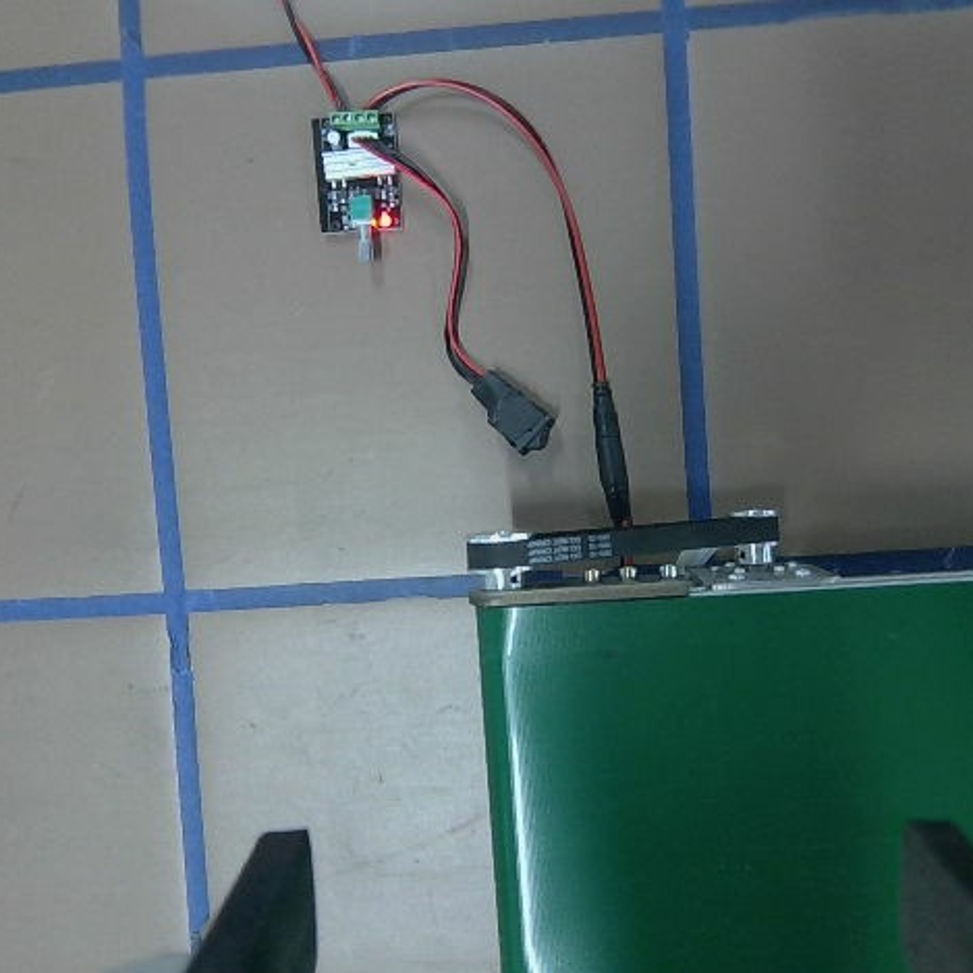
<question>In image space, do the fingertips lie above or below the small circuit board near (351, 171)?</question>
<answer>Below.</answer>
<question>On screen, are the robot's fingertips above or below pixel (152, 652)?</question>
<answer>Below.</answer>
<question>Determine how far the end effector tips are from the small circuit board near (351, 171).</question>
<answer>33.3 cm.</answer>
